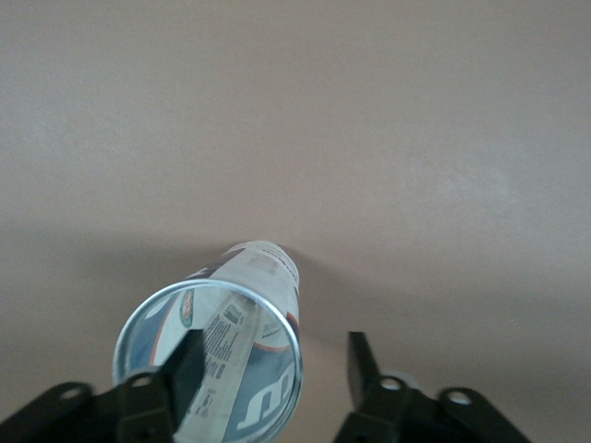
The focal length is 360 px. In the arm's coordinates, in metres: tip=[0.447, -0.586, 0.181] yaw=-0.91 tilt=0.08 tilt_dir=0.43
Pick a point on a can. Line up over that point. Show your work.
Can: at (261, 357)
Going straight down, the gripper lands at: (285, 286)
Gap right in the image ≈ -0.011 m
Gap up in the image ≈ -0.016 m
Image right, in the arm's axes = (cos(yaw), sin(yaw)) = (cos(-0.91), sin(-0.91)) = (0.614, -0.790)
Image up, in the arm's axes = (-sin(yaw), cos(yaw)) = (0.790, 0.614)
Move = gap right * image right + gap up * image up = -0.011 * (0.614, -0.790) + (-0.016) * (0.790, 0.614) = (-0.019, -0.001) m
New position = tip + move = (0.447, -0.586) + (-0.019, -0.001) = (0.428, -0.587) m
Length of the move = sqrt((-0.019)^2 + (-0.001)^2) = 0.019 m
Lined up to begin with (within 0.02 m)? 0.019 < 0.02, so yes
